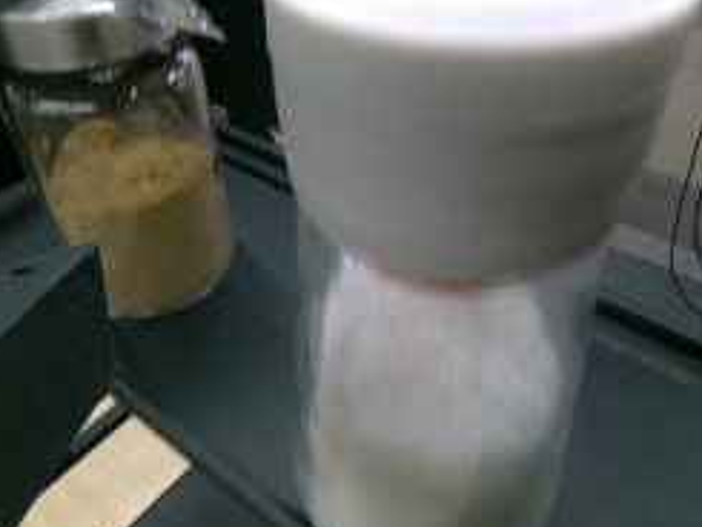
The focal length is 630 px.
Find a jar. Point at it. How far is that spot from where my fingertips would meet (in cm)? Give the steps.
Where the fingertips would meet: at (403, 259), depth ~ 11.2 cm
Jar: at (87, 12), depth ~ 17.7 cm
Ahead = object depth - fingertip depth = 17.7 - 11.2 = 6.5 cm
Right of the fingertips ~ -8.5 cm
Down from the fingertips ~ -6.6 cm
Distance = sqrt(ahead**2 + right**2 + down**2) = sqrt(6.5**2 + (-8.5)**2 + (-6.6)**2) = 12.6 cm
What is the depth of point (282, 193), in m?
0.30
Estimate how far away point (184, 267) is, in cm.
22.8
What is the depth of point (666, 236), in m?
1.81
